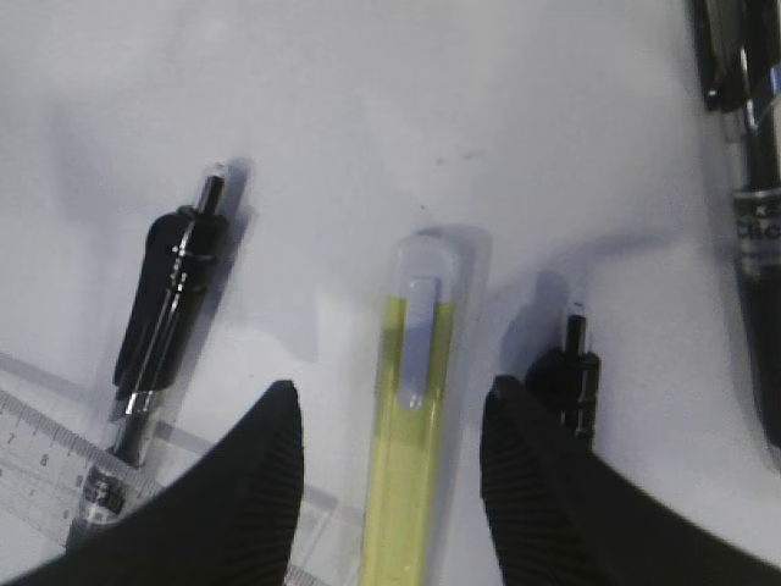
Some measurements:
[request] In this wrist-cam shot, should you move up or down to point straight at the black pen at (736, 31)?
[reply] up
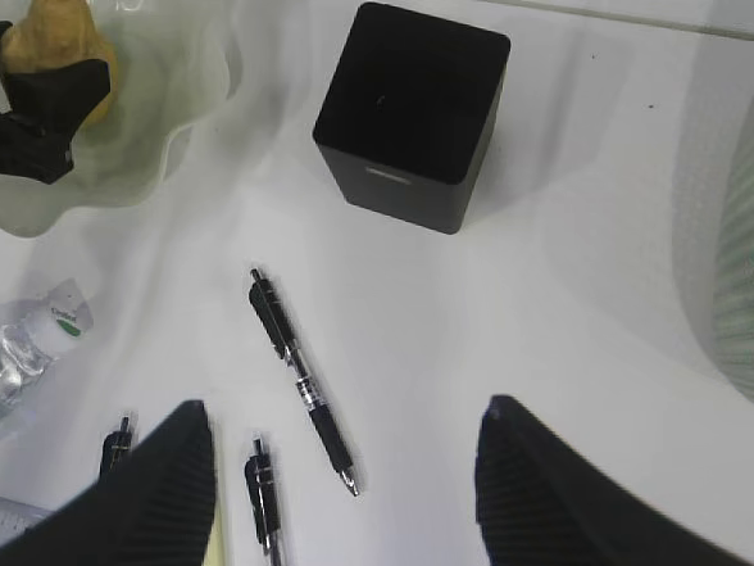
[request] In this wrist-cam shot, should you move up or down to point straight at the yellow pear?
[reply] up
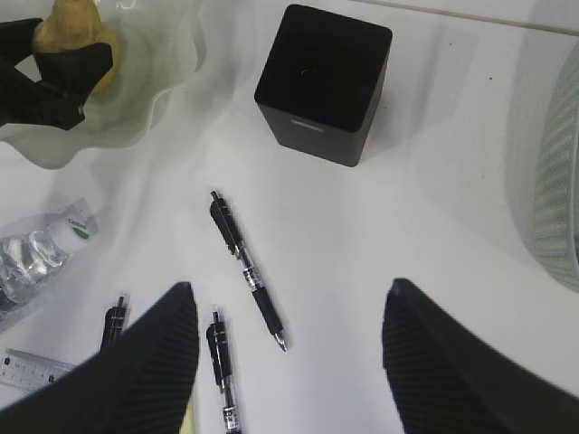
[request] In this wrist-cam shot, should you move up or down to point straight at the yellow pear?
[reply] up
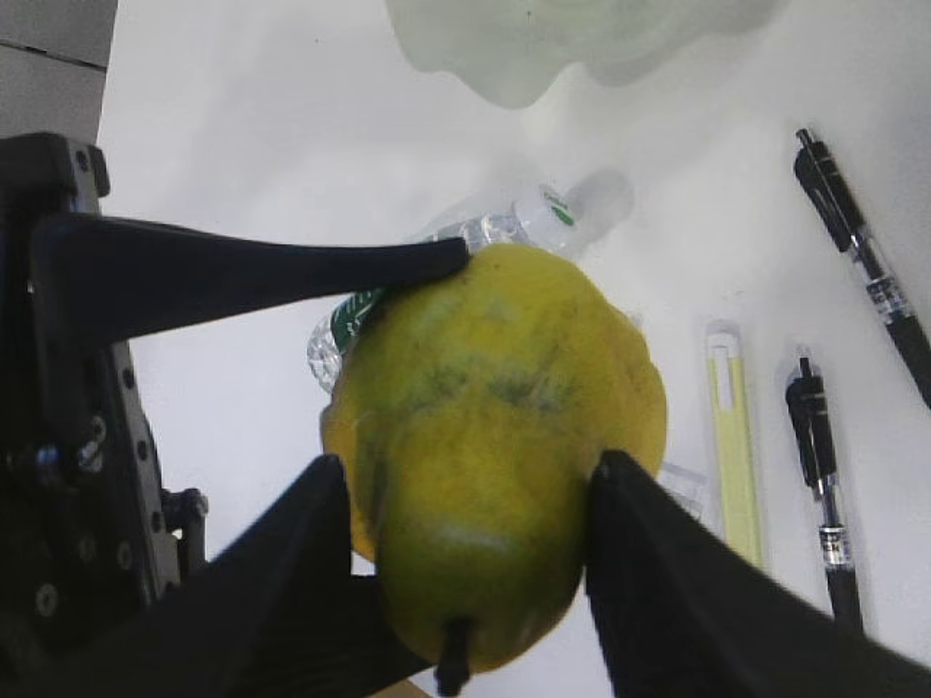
[request] In this wrist-cam shot, should you move up or down to point straight at the yellow fruit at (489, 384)?
[reply] up
